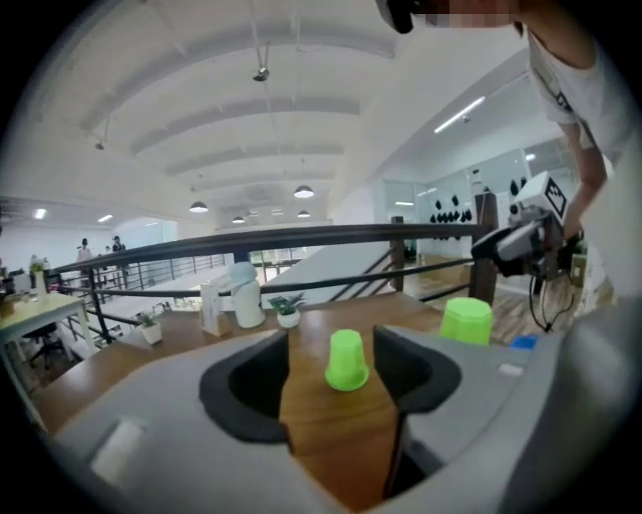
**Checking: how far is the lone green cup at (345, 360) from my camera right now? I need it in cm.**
About 19.0 centimetres

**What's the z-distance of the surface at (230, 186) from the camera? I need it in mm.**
About 4211 millimetres

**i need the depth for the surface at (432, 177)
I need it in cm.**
About 286.9 centimetres

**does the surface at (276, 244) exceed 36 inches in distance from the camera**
No

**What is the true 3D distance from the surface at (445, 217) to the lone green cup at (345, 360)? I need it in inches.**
About 151.7 inches

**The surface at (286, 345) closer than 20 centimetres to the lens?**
Yes

